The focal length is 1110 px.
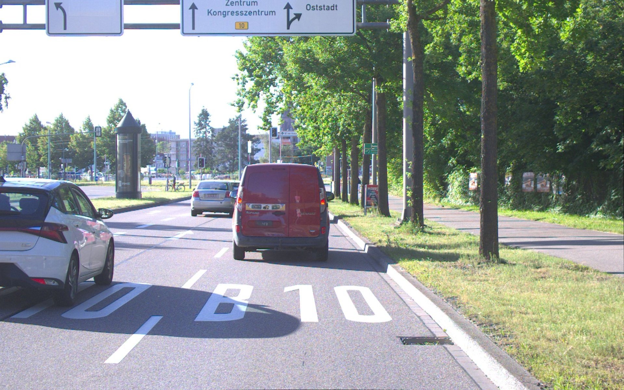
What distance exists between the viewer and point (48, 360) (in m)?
8.90

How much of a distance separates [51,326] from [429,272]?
6.45m

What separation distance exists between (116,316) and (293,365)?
336cm

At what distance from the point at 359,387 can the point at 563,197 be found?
3854 centimetres

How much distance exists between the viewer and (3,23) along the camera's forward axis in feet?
105

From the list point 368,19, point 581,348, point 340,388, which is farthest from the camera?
point 368,19

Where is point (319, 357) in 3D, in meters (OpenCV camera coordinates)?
(0.08, 1.38, 9.32)

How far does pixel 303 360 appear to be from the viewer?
30.5 ft

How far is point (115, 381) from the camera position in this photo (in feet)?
26.8

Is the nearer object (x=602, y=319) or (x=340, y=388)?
(x=340, y=388)

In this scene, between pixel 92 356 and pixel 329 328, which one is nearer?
pixel 92 356

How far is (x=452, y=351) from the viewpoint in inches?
385

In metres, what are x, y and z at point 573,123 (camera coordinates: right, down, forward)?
(8.86, -2.26, 37.44)

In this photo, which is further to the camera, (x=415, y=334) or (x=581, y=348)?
(x=415, y=334)

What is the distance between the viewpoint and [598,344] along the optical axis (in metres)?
9.03

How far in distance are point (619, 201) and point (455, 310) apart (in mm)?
30383

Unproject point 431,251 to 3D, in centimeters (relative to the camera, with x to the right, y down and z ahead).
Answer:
(217, 107, 1994)

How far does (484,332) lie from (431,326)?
1.34 meters

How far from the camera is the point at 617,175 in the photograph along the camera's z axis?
133 ft

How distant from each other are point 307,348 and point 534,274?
6535mm

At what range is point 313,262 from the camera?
1951cm

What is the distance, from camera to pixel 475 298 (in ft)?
40.4

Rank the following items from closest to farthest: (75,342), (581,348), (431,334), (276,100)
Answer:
(581,348) < (75,342) < (431,334) < (276,100)
